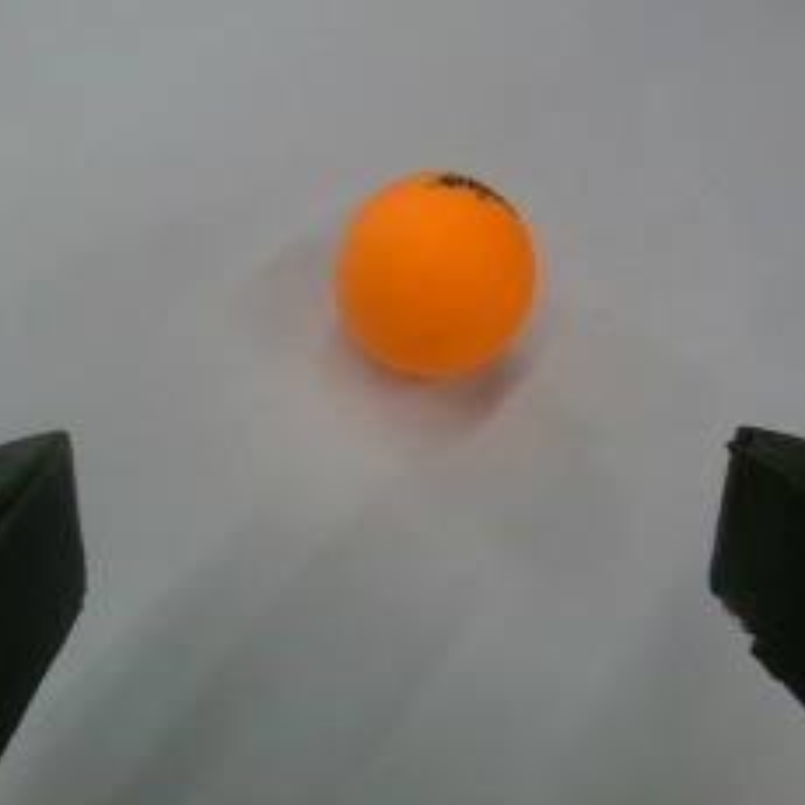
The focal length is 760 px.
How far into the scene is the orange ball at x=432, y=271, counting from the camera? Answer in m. It's roughly 0.136m from the lens.
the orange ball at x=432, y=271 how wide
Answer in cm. Looks like 3.7cm.
